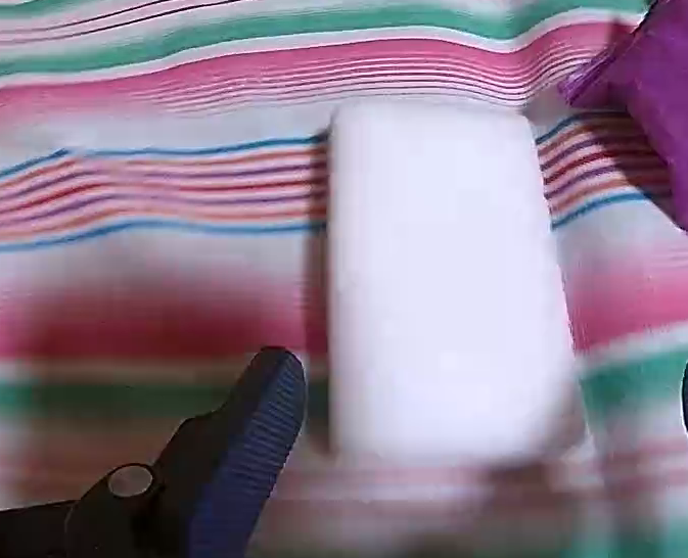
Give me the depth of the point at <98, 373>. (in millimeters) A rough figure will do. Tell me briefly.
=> 172 millimetres.
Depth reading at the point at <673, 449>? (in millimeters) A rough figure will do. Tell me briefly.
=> Somewhere near 135 millimetres.
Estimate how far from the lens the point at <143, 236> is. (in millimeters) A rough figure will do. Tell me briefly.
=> Estimated at 182 millimetres.
